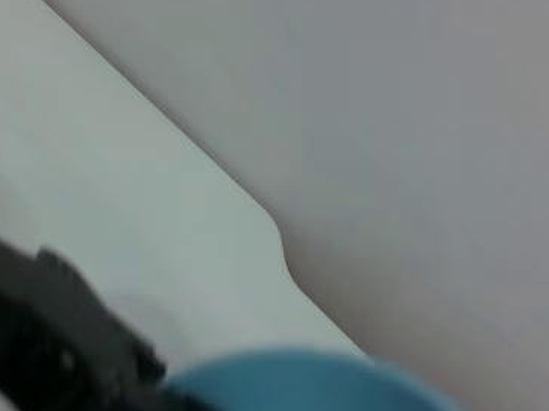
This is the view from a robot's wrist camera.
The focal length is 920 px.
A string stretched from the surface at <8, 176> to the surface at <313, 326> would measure 19 centimeters.
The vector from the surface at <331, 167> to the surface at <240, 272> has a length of 7 centimeters.
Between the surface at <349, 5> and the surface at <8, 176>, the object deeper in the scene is the surface at <8, 176>.
